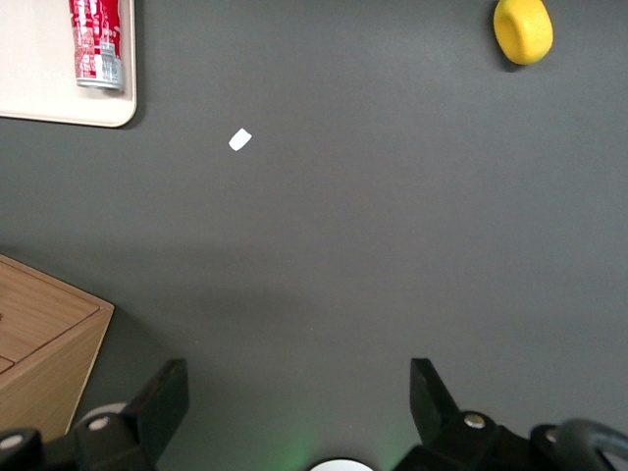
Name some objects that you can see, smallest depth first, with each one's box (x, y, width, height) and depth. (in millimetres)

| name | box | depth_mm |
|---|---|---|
| yellow lemon | [494, 0, 59, 65] | 415 |
| red soda can | [70, 0, 54, 90] | 439 |
| wooden box | [0, 255, 113, 186] | 465 |
| white tray | [0, 0, 136, 128] | 491 |
| small white rectangle | [229, 129, 23, 22] | 503 |

